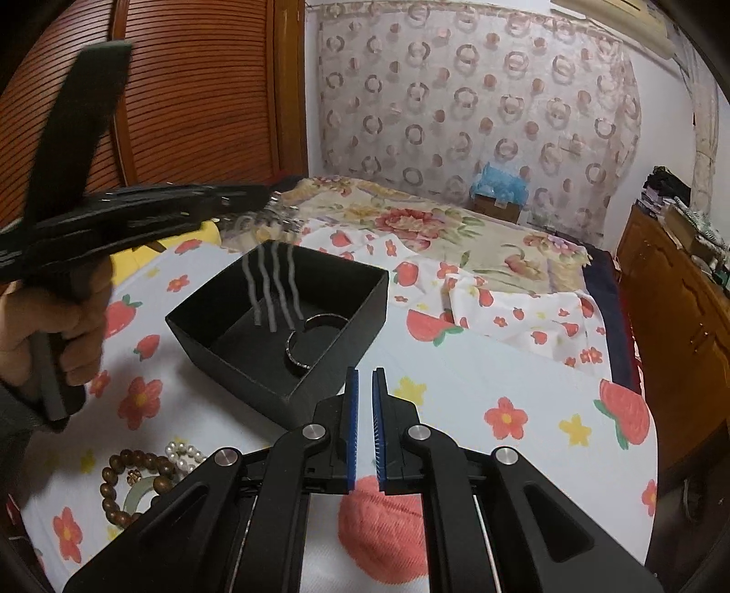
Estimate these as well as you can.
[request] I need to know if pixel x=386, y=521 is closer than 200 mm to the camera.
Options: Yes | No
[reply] Yes
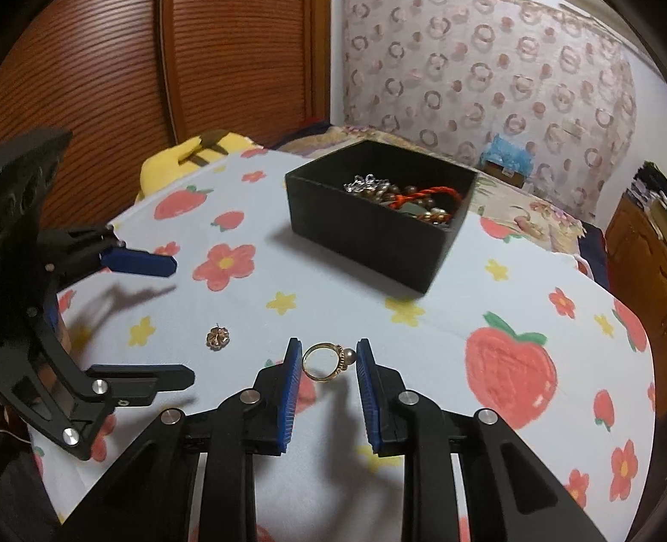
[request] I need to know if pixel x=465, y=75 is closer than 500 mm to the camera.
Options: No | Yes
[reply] No
